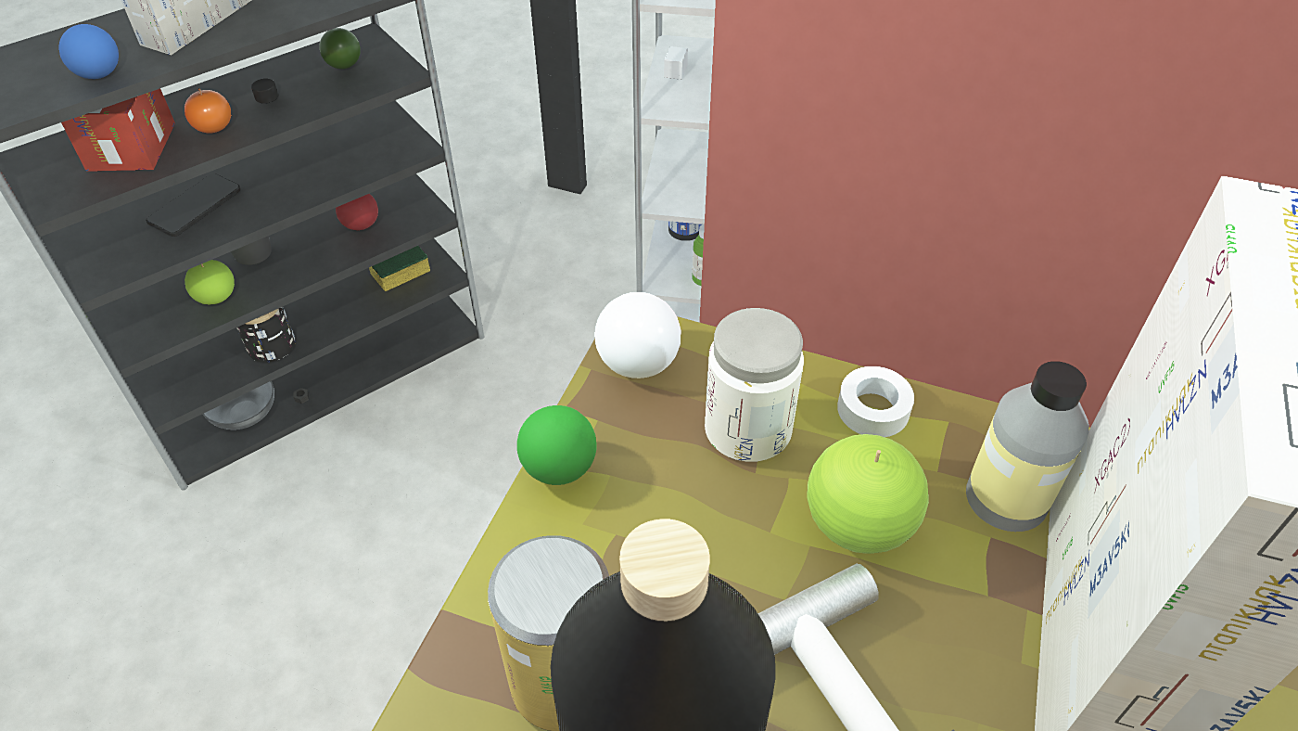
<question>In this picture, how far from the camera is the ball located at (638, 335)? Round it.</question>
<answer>0.8 m</answer>
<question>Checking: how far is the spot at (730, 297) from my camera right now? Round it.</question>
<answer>1.2 m</answer>
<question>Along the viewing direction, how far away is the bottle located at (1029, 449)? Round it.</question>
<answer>0.6 m</answer>
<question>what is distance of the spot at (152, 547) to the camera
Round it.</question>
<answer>1.8 m</answer>
